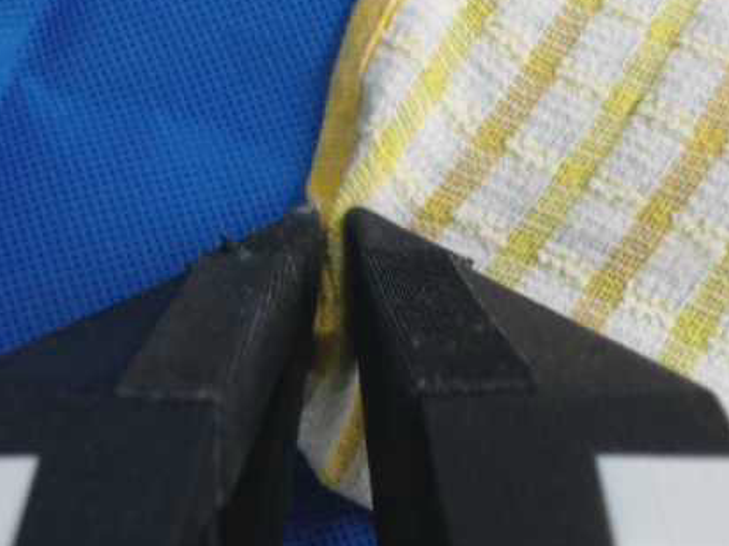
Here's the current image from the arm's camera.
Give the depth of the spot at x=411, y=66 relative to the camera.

17.2 cm

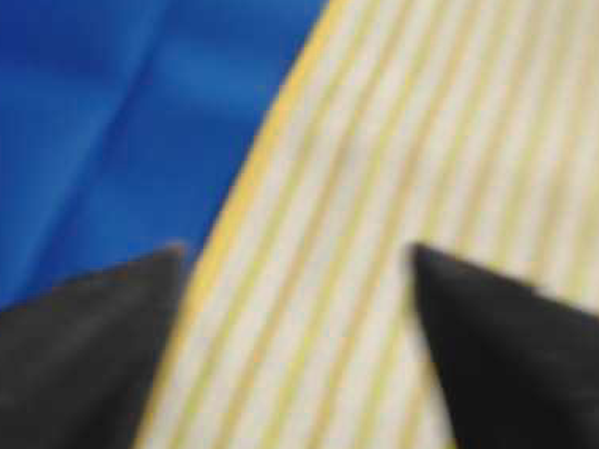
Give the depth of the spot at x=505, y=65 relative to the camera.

41.5 cm

